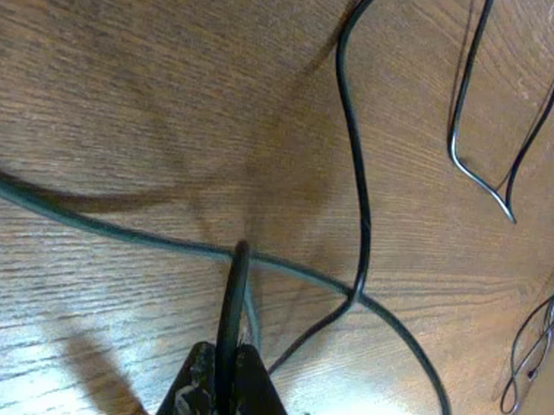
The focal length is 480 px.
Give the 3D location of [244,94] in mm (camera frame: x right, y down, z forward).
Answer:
(-11, -37, 155)

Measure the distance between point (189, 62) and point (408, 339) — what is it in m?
0.283

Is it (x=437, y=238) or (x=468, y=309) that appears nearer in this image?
(x=437, y=238)

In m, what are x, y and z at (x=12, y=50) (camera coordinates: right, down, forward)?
(-0.060, -0.035, 0.101)

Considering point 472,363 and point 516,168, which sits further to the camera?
point 472,363

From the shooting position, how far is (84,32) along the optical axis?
11.1 cm

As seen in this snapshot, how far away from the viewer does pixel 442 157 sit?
280 millimetres

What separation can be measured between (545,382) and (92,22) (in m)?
0.985

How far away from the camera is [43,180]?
11.7 centimetres

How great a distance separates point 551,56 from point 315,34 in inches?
10.12

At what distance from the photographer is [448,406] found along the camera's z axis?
0.515m

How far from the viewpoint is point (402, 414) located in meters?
0.412

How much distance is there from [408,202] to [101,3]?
0.663 ft

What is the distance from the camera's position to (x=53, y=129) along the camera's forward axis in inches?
4.49

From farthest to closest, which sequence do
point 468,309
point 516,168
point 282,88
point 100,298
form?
1. point 468,309
2. point 516,168
3. point 282,88
4. point 100,298

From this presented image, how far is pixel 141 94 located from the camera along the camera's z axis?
128mm

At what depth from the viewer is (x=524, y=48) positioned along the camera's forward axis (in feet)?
1.015

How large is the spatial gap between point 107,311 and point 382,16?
0.153 metres

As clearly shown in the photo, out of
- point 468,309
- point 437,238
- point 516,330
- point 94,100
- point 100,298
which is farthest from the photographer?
point 516,330

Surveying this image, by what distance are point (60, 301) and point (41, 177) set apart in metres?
0.039

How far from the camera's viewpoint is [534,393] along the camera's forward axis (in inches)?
34.82

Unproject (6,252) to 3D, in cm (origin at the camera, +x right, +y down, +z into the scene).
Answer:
(-7.0, 1.2, 11.7)
